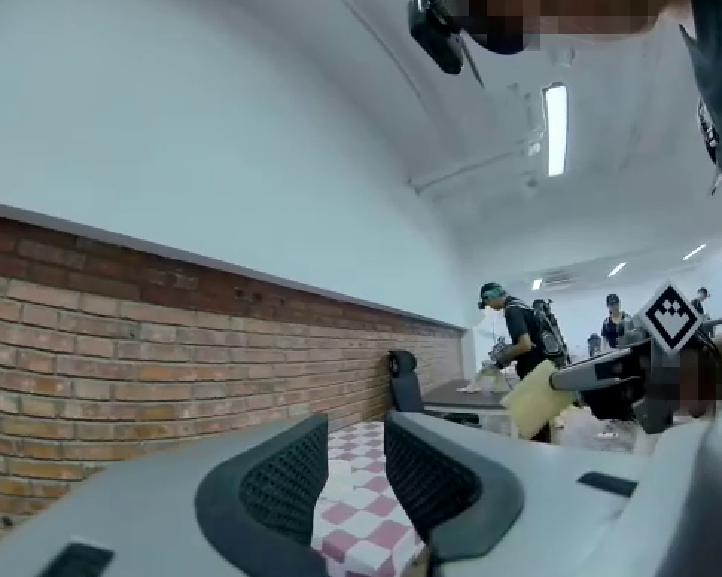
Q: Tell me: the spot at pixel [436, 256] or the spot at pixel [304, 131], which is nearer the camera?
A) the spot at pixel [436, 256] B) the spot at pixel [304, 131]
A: B
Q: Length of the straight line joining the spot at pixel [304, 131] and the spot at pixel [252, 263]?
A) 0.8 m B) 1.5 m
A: A
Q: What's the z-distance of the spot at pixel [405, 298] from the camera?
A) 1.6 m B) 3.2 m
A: A
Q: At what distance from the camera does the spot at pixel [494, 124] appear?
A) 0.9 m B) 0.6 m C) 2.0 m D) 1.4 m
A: C
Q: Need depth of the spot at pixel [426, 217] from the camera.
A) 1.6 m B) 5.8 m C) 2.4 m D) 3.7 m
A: C
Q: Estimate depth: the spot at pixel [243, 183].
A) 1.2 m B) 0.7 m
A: B
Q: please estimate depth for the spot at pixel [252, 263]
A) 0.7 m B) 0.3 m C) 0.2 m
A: A
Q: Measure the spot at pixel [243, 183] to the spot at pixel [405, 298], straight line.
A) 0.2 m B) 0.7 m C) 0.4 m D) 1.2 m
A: D
